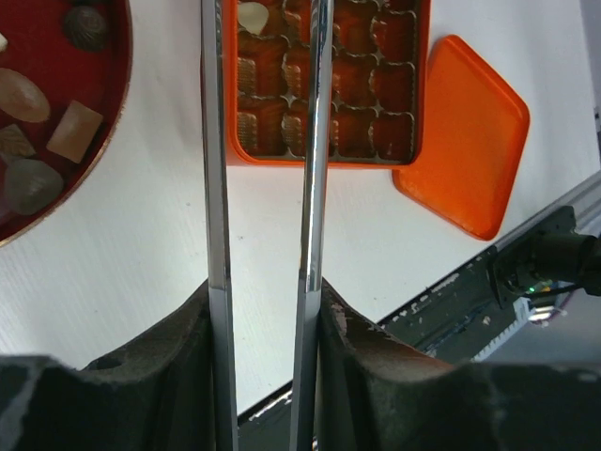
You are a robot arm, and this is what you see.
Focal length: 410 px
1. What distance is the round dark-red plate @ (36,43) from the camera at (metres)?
0.245
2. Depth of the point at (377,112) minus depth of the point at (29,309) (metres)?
0.096
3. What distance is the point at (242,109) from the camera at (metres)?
0.314
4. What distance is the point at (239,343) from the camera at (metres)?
0.345
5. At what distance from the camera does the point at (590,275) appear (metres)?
0.492
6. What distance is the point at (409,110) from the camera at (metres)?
0.368
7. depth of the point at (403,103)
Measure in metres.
0.368
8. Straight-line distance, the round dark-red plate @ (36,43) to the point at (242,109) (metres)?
0.144
